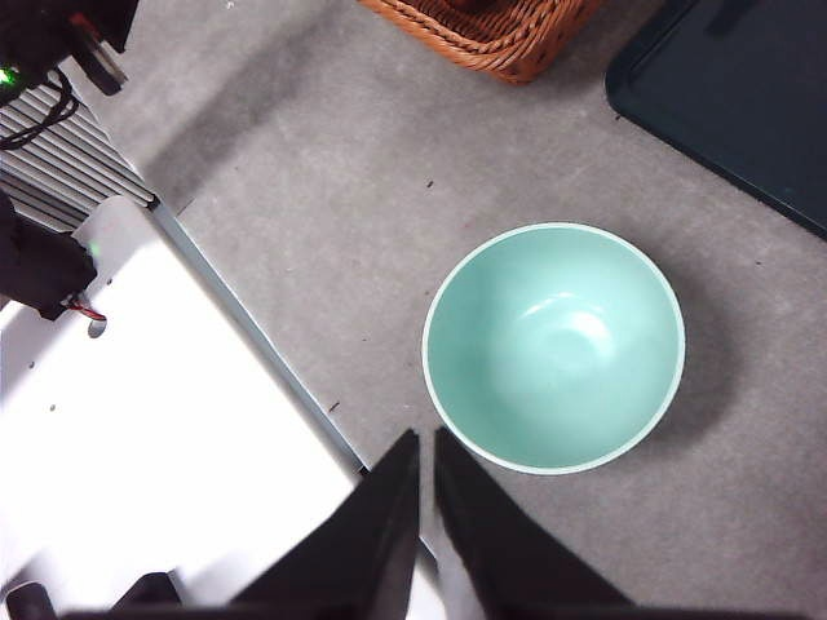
Which way should the pale teal bowl @ x=556, y=342 be pushed to move it toward the middle of the photo, left or right? Left.
Is the pale teal bowl @ x=556, y=342 lost if only the left half of the frame is kept? Yes.
